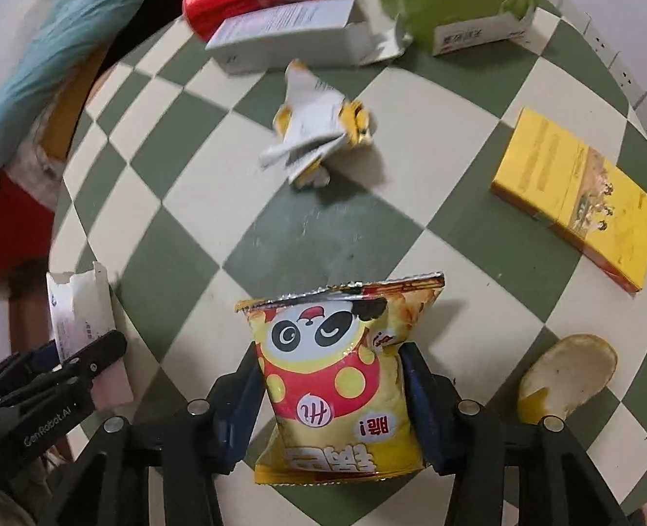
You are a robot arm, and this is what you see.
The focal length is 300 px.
[request] How far off is the surface at (563, 328) from the surface at (389, 223)?
A) 7 inches B) 4 inches C) 3 inches D) 11 inches
[reply] B)
[request] Check which of the surface at (245, 343) and the surface at (267, 348) is farther from the camera.
A) the surface at (245, 343) B) the surface at (267, 348)
[reply] A)
[request] If I'm looking through this camera, how far away is the surface at (323, 222)?
A) 6 inches B) 10 inches
[reply] A)
[request] What is the depth value of the surface at (389, 223)?
A) 3 inches B) 11 inches C) 6 inches D) 20 inches
[reply] C)
